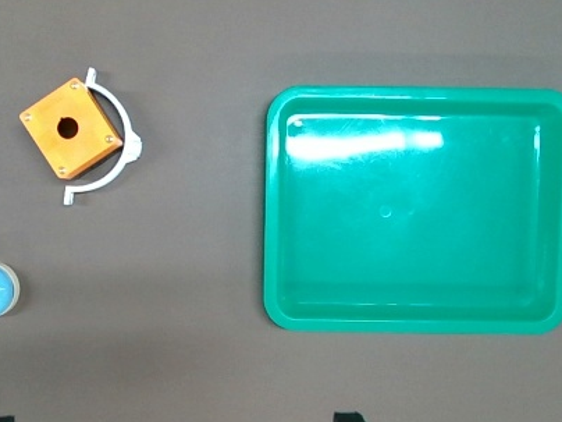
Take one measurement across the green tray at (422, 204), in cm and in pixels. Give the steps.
Physical span ≈ 26.3 cm
Edge pixels: (419, 332), (423, 88)
Apparent span = √((423 − 419)² + (332 − 88)²) = 244 px
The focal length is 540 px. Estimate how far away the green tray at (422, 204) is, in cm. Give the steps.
Distance from the camera = focal length × physical span ÷ apparent span = 540 × 26.3 ÷ 244 = 58.2 cm
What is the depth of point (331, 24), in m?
0.593
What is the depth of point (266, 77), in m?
0.598
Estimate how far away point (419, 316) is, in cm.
59.4
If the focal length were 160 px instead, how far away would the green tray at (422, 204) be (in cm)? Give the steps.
Distance from the camera = focal length × physical span ÷ apparent span = 160 × 26.3 ÷ 244 = 17.2 cm
